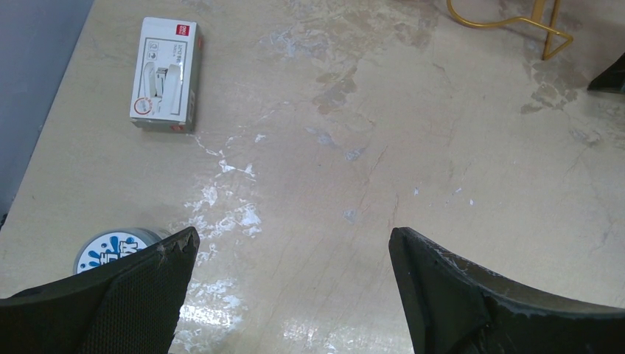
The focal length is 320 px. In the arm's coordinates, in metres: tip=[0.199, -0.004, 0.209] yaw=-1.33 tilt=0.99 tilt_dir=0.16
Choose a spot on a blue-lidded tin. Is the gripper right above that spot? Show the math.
Blue-lidded tin: at (118, 243)
Spot straight below the gripper: (285, 231)
Offset right in the picture: about -0.139 m
Offset up in the picture: about -0.010 m
Picture right, in the arm's axes = (cos(yaw), sin(yaw)) = (cos(-1.33), sin(-1.33)) = (0.238, -0.971)
Picture up, in the arm's axes = (-sin(yaw), cos(yaw)) = (0.971, 0.238)
Move = offset right * picture right + offset up * picture up = -0.139 * (0.238, -0.971) + (-0.010) * (0.971, 0.238) = (-0.043, 0.133) m
New position = tip + move = (0.199, -0.004) + (-0.043, 0.133) = (0.156, 0.129) m
Distance to move = sqrt((-0.043)^2 + 0.133^2) = 0.140 m
Lined up (within 0.02 m)? 0.140 >= 0.02, so no
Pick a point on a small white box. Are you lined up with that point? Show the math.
Small white box: at (170, 43)
Spot straight below the gripper: (285, 231)
Offset right in the picture: about -0.121 m
Offset up in the picture: about 0.187 m
Picture right, in the arm's axes = (cos(yaw), sin(yaw)) = (cos(-1.33), sin(-1.33)) = (0.238, -0.971)
Picture up, in the arm's axes = (-sin(yaw), cos(yaw)) = (0.971, 0.238)
Move = offset right * picture right + offset up * picture up = -0.121 * (0.238, -0.971) + 0.187 * (0.971, 0.238) = (0.153, 0.162) m
New position = tip + move = (0.199, -0.004) + (0.153, 0.162) = (0.352, 0.158) m
Distance to move = sqrt(0.153^2 + 0.162^2) = 0.223 m
Lined up (within 0.02 m)? 0.223 >= 0.02, so no
